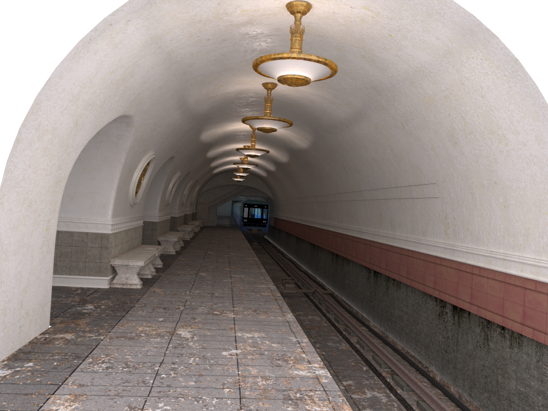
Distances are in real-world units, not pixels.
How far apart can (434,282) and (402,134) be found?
2.57 m

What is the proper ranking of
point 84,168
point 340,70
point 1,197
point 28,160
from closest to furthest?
point 1,197, point 28,160, point 340,70, point 84,168

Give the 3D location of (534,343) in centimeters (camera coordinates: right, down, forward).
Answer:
(304, 162, 555)

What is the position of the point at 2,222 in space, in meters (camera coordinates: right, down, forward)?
(-2.46, 0.15, 4.30)

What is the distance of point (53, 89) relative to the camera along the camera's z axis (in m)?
4.39

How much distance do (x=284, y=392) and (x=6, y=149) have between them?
4.46 meters

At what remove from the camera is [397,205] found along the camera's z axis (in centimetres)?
973

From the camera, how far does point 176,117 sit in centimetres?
948

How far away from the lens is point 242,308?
7456mm

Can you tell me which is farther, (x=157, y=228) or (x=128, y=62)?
(x=157, y=228)

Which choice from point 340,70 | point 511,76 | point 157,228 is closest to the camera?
point 511,76

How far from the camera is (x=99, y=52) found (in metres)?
4.70

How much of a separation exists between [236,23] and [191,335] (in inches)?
154

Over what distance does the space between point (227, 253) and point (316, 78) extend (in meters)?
10.7

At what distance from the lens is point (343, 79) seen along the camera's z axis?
7879 millimetres

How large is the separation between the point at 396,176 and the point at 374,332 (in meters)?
3.46

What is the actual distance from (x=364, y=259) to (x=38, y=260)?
8388 millimetres

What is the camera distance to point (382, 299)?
1076 centimetres

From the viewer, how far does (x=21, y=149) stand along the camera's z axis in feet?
14.2

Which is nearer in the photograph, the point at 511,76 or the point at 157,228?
the point at 511,76

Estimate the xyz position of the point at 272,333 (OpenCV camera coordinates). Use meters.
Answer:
(-0.02, 1.64, 6.07)

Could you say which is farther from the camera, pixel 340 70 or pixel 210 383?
pixel 340 70

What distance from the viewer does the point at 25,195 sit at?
4695mm
